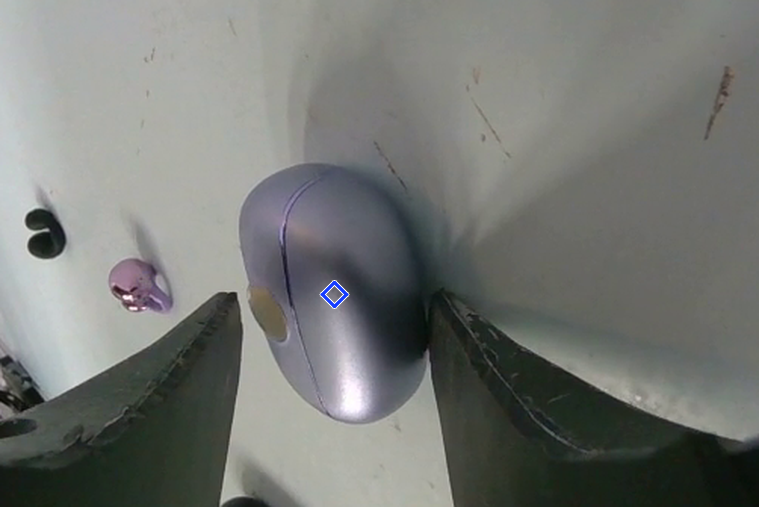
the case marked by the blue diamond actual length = 0.060 m
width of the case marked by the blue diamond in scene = 0.041 m
